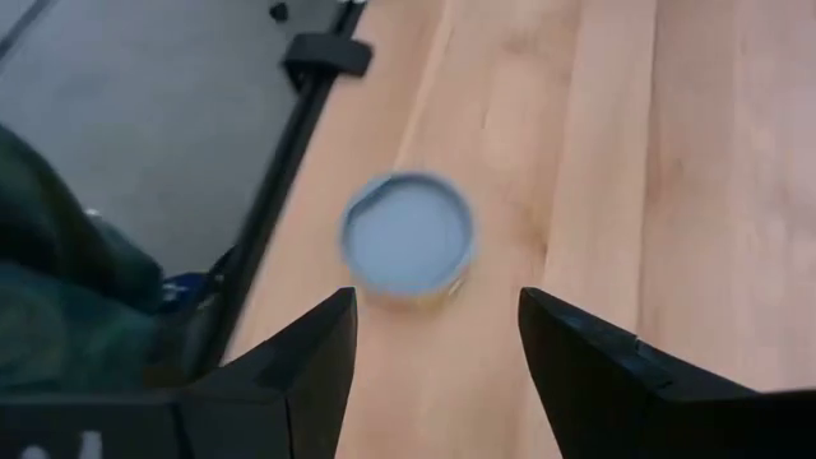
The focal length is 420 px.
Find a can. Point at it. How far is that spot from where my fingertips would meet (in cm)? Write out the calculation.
Where the fingertips would meet: pixel (445, 302), depth ≈ 10.9 cm
Can: pixel (407, 239), depth ≈ 21.7 cm
Forward = object depth − fingertip depth = 21.7 − 10.9 = 10.8 cm
Right of the fingertips ≈ -0.9 cm
Down from the fingertips ≈ -1.5 cm
Straight-line distance = √(forward² + right² + down²) = √(10.8² + (-0.9)² + (-1.5)²) = 10.9 cm
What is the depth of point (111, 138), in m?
1.267
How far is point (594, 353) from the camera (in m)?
0.072
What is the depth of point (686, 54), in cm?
25.4
